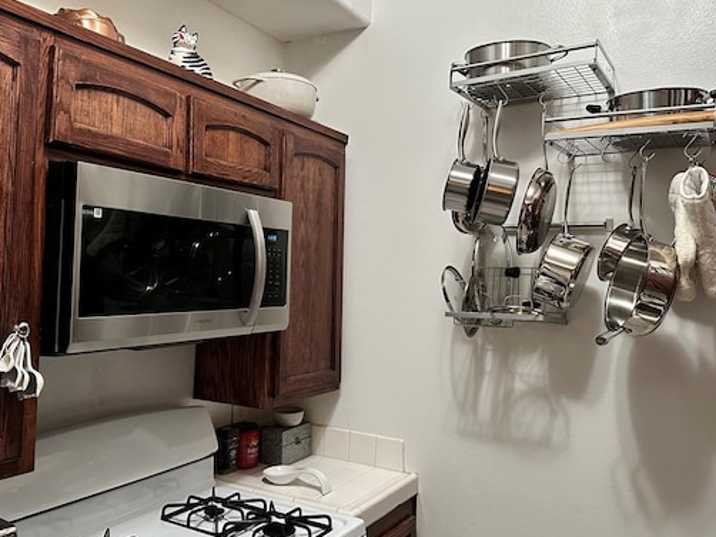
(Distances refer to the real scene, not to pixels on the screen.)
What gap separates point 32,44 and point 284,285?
0.90 metres

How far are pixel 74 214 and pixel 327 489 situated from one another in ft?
3.53

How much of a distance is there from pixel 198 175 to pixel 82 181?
1.32ft

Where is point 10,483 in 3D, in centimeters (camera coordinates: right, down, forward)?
(-77, 48, 141)

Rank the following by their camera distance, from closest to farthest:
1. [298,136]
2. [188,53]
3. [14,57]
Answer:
1. [14,57]
2. [188,53]
3. [298,136]

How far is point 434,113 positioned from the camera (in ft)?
6.94

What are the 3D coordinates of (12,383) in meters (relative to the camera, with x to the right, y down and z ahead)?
(-0.64, 0.21, 1.17)

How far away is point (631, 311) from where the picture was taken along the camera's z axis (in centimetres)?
163

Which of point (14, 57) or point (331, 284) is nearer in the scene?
point (14, 57)

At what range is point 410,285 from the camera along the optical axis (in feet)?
7.07

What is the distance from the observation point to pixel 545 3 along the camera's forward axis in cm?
196

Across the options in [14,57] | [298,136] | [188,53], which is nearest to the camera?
[14,57]

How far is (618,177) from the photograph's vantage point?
184cm

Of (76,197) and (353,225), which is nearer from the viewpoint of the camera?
(76,197)

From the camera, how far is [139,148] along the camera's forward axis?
145 centimetres

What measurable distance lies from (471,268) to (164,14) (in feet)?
4.03

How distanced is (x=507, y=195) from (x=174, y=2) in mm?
1177

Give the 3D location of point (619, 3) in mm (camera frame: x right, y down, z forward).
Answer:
(751, -763, 1854)

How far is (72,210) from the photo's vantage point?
4.08 feet

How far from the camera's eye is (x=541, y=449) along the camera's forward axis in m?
1.94

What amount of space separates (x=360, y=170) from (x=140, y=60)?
95 cm

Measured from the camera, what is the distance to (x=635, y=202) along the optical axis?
5.96 feet

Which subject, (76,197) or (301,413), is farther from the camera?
(301,413)
